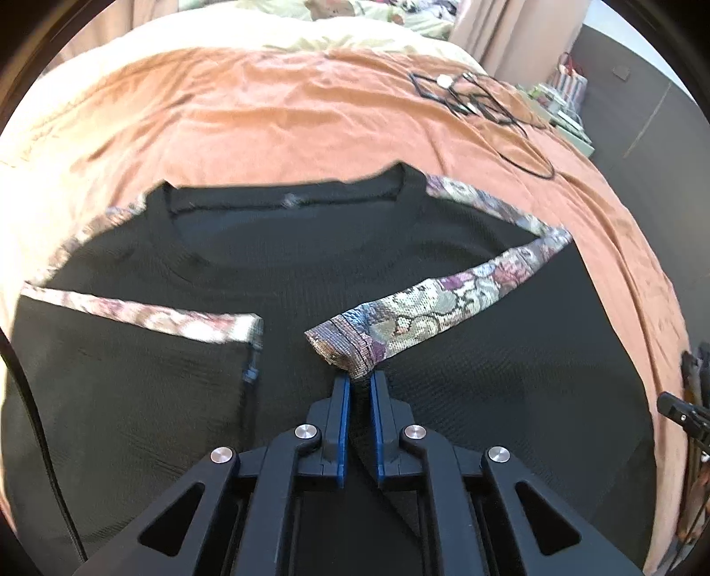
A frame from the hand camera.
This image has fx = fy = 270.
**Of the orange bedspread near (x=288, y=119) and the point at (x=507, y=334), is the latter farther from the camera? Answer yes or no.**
no

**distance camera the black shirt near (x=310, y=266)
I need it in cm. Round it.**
15 centimeters, roughly.

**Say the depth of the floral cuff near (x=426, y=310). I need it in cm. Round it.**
Its depth is about 14 centimeters.

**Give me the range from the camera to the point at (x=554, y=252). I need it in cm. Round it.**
Roughly 19 centimeters from the viewpoint.

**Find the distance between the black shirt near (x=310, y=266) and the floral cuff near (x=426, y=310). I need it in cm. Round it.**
Just about 7 centimeters.

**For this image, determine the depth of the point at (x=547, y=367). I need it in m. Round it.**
Estimated at 0.14 meters.

